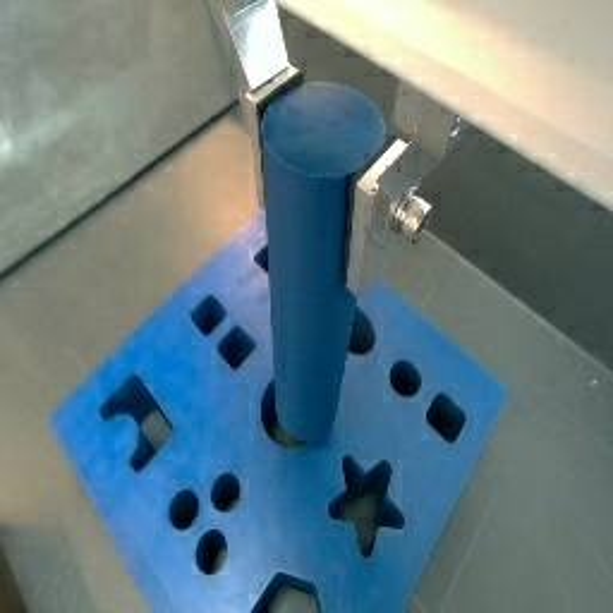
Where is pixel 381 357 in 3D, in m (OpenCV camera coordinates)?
(0.060, 0.029, 0.275)

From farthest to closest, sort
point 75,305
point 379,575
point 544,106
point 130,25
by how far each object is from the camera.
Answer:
1. point 130,25
2. point 75,305
3. point 379,575
4. point 544,106

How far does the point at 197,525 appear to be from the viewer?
0.736 ft

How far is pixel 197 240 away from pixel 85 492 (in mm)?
200

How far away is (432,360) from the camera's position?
0.898ft

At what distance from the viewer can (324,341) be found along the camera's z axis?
0.15 metres

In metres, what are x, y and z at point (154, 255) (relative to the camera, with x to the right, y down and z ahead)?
(-0.149, -0.040, 0.383)

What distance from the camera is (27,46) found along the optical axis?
1.216 ft

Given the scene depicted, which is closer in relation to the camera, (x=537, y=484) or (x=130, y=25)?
(x=537, y=484)

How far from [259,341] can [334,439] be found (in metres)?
0.08

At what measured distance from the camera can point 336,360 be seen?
16.7 centimetres

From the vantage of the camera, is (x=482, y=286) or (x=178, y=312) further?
(x=482, y=286)

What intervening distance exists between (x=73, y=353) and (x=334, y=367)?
10.73 inches

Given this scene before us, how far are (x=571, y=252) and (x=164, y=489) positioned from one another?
33.8cm

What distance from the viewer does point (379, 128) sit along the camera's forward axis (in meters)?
0.12

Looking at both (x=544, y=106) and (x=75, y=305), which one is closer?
(x=544, y=106)

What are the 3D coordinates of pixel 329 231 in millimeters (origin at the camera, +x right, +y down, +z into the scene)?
(9, -18, 118)

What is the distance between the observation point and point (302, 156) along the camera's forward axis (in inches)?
4.28

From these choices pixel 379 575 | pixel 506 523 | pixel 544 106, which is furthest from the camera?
pixel 506 523

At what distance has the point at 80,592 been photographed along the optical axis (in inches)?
9.89

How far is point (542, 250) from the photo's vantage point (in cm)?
32.0

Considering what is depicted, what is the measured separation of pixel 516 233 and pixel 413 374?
0.15 meters

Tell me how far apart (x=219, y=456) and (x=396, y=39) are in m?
0.21
